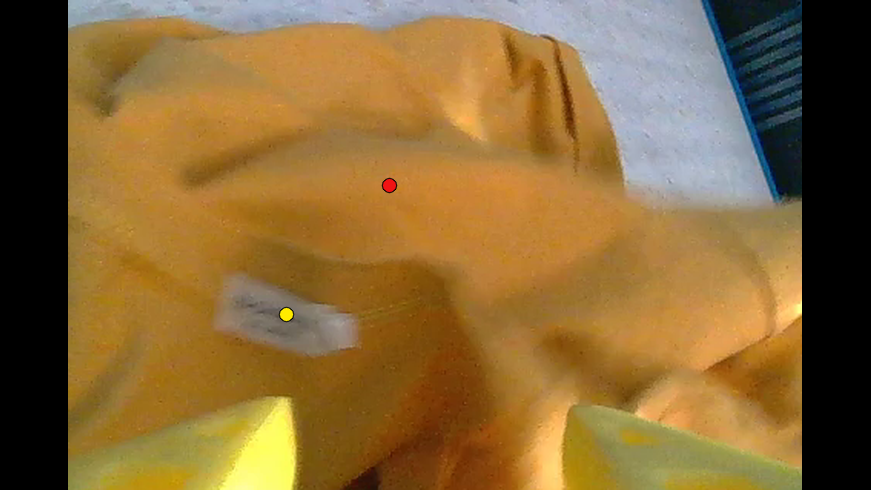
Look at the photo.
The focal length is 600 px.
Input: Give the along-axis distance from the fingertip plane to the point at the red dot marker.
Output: 0.13 metres
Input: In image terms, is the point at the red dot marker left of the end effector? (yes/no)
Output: yes
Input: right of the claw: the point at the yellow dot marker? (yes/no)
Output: no
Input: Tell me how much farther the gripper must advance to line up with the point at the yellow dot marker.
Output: 0.10 metres
